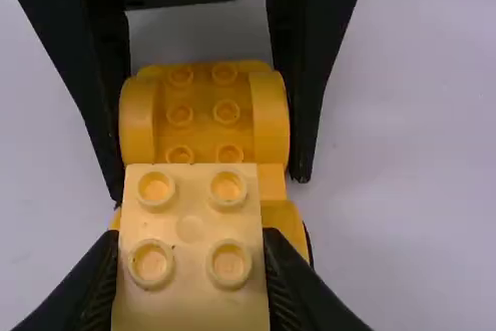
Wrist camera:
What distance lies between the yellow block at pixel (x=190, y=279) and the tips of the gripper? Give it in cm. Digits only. 1.2
